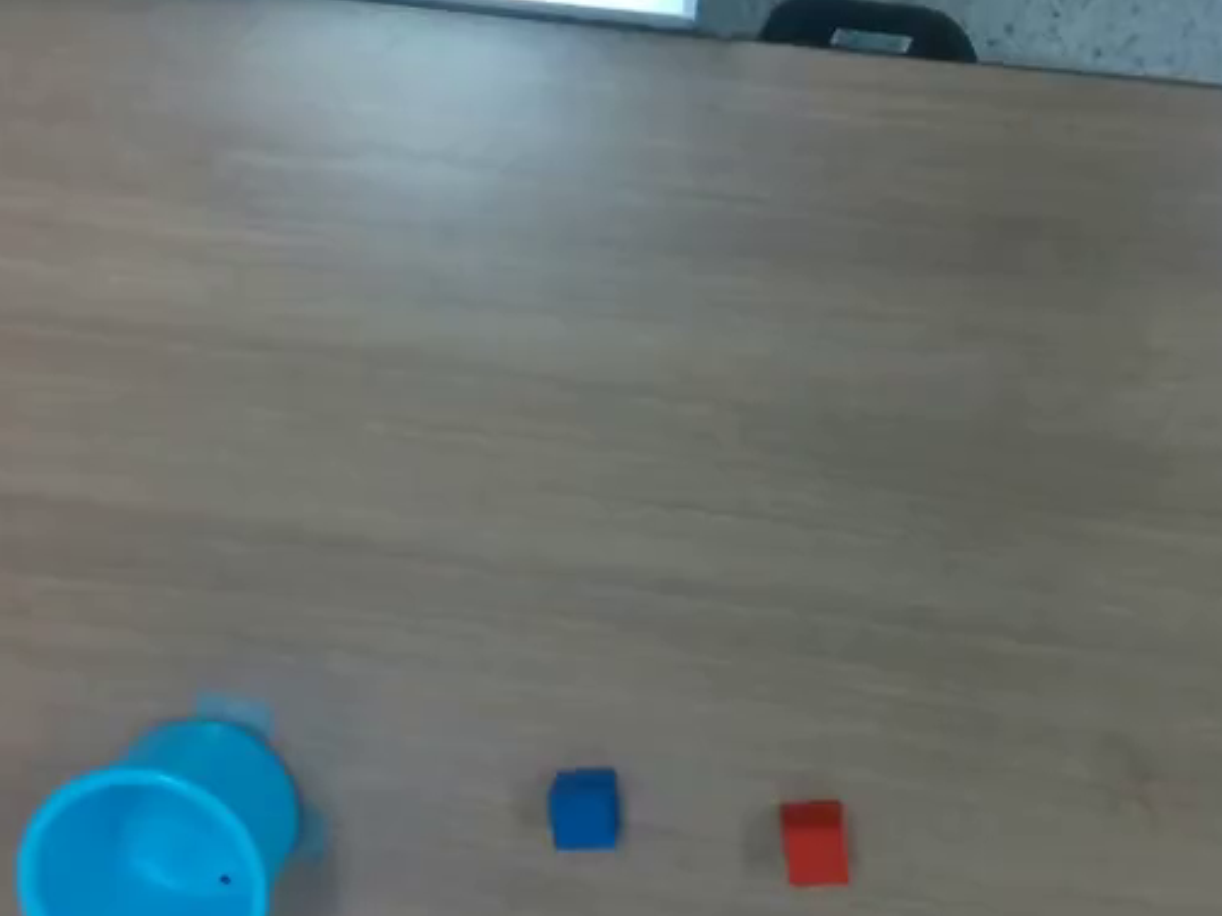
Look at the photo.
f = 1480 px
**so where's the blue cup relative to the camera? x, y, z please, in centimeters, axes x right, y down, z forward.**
[-20.2, 16.1, 65.9]

